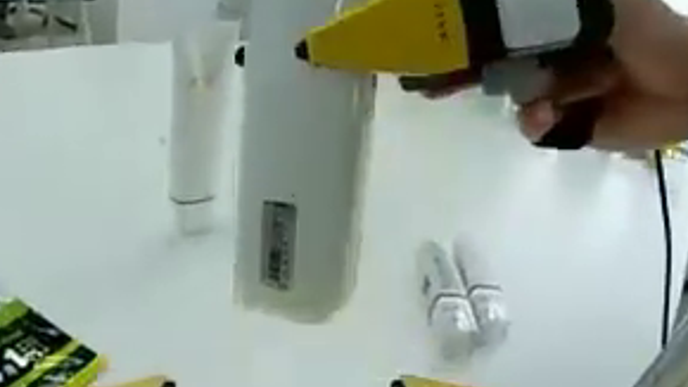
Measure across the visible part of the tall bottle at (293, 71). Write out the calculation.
Real size ≈ 3.8 cm
Edges: (246, 69), (372, 76)
Size in pixels = √((372 - 246)² + (76 - 69)²) = 126 px
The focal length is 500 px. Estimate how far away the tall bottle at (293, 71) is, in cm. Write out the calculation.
Depth = focal length · real size / size in pixels = 500 · 3.8 / 126 = 15.1 cm
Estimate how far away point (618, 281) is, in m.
0.443
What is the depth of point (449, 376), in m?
0.310
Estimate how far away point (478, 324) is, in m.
0.336
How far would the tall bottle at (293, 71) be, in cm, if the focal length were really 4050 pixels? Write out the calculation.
Depth = focal length · real size / size in pixels = 4050 · 3.8 / 126 = 122.1 cm
